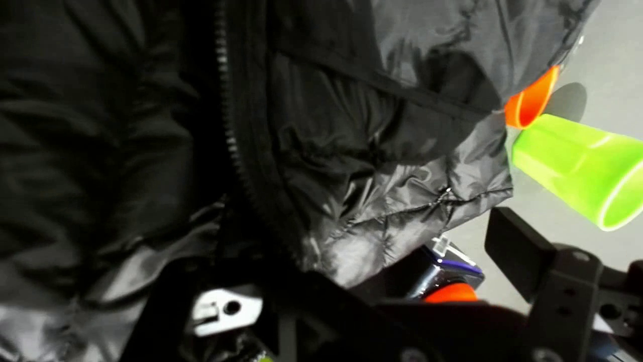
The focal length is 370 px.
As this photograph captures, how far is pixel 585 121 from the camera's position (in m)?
0.449

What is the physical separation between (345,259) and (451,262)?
0.123 metres

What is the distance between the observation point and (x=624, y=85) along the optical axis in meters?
0.440

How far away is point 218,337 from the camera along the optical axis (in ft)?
0.370

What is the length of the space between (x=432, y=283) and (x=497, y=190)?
10.3 cm

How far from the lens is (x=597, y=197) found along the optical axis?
1.096 ft

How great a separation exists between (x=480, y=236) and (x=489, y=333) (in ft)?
1.374

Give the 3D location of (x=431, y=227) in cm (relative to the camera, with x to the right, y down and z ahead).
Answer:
(9.2, 3.8, 30.8)

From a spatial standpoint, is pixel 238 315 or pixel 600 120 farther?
pixel 600 120

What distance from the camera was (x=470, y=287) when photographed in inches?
14.61

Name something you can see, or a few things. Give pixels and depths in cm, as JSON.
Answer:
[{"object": "green cup", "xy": [577, 166], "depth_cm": 35.4}]

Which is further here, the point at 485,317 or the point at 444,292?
the point at 444,292

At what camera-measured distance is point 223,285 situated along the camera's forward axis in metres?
0.109

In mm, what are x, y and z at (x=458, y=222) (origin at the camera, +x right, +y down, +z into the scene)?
(116, 35, 313)

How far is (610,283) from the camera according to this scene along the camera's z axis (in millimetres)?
112

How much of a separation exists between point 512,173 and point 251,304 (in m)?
0.422

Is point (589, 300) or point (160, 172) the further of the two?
point (160, 172)

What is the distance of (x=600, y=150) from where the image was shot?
1.137 feet
